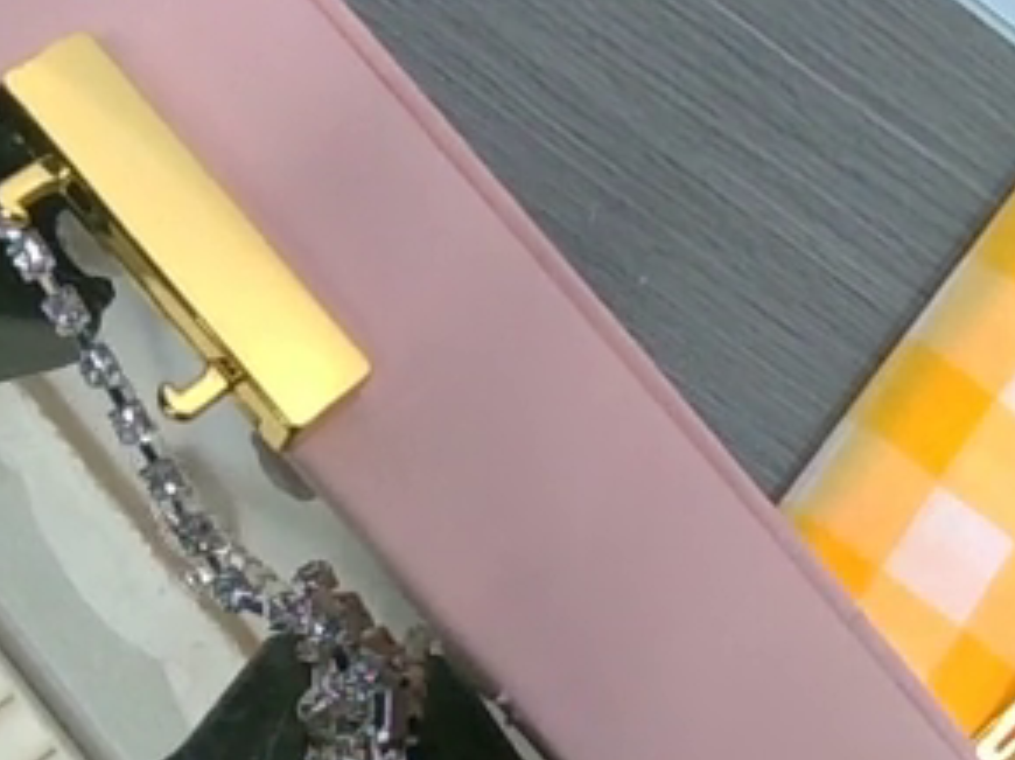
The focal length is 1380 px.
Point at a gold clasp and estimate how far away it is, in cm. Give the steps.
Position in the image: (183, 236)
Endpoints: (6, 73), (303, 427)
Apparent size = √((303 − 6)² + (427 − 73)²) = 462 px
Physical size ≈ 3.3 cm
Distance from the camera = focal length × physical size ÷ apparent size = 1380 × 3.3 ÷ 462 = 9.9 cm
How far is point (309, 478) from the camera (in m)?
0.098
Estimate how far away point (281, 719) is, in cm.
11.5
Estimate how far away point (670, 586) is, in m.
0.098
